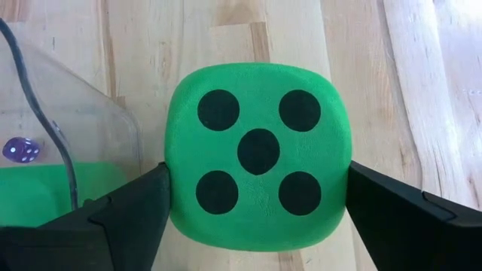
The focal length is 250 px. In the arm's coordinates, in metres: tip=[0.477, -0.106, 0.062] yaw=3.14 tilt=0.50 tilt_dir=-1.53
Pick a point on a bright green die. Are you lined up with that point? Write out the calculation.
Bright green die: pixel (257, 153)
Going straight down, the gripper lands at: (262, 177)
Offset right in the image ~ -0.003 m
Offset up in the image ~ 0.010 m
Image right, in the arm's axes = (cos(yaw), sin(yaw)) = (cos(3.14), sin(3.14)) = (-1.000, 0.002)
Image up, in the arm's axes = (-sin(yaw), cos(yaw)) = (-0.002, -1.000)
Move = offset right * image right + offset up * image up = -0.003 * (-1.000, 0.002) + 0.010 * (-0.002, -1.000) = (0.003, -0.010) m
Goal = tip + move = (0.477, -0.106) + (0.003, -0.010) = (0.480, -0.116) m
Distance to move = sqrt(0.003**2 + (-0.010)**2) = 0.010 m
Lined up (within 0.02 m)? 0.010 < 0.02, so yes
